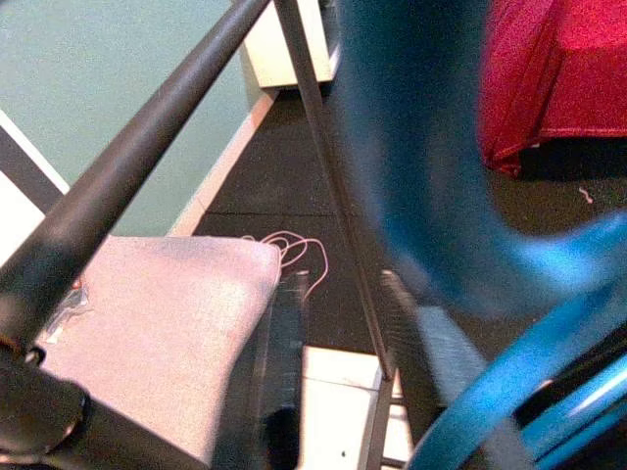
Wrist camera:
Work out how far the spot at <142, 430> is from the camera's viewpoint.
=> It's about 11.5 centimeters away.
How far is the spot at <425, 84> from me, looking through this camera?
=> About 7.1 centimeters from the camera.
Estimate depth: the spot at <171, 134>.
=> 14.4 centimeters, roughly.
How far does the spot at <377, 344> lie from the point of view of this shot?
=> 67.9 centimeters or so.
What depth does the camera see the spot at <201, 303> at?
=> Its depth is about 72.5 centimeters.
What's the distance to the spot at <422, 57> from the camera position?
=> The spot at <422, 57> sits about 6.9 centimeters away.
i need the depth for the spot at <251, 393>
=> I'd estimate 6.8 centimeters.
